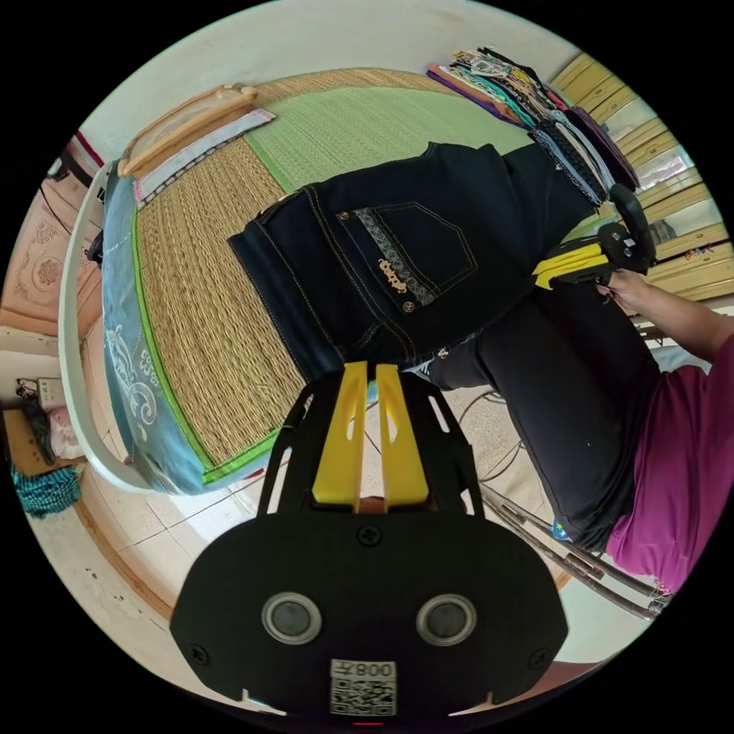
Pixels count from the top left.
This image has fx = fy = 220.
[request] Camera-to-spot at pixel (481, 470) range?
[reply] 109.9 cm
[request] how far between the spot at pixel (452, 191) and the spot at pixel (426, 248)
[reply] 17.2 cm
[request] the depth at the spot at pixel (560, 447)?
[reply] 26.5 cm
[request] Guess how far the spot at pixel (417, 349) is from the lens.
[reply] 27.2 cm
